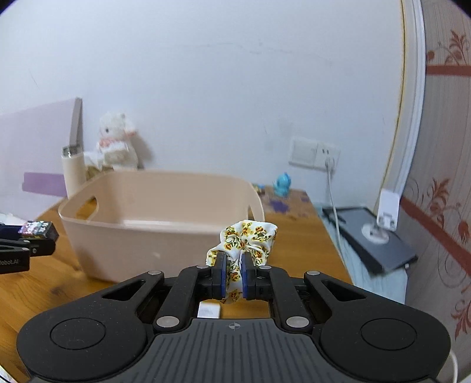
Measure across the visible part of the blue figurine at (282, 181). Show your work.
Physical size ≈ 7.5 cm
Edges: (279, 196), (284, 172)
Apparent size = √((284 - 279)² + (196 - 172)²) = 25 px
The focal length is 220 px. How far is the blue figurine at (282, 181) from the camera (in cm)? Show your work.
Distance from the camera = focal length × physical size / apparent size = 220 × 7.5 / 25 = 66.0 cm
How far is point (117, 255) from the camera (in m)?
0.250
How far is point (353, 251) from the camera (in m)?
0.538
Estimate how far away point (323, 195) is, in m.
0.740
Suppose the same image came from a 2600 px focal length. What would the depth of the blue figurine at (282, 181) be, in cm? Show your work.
Distance from the camera = focal length × physical size / apparent size = 2600 × 7.5 / 25 = 780.0 cm
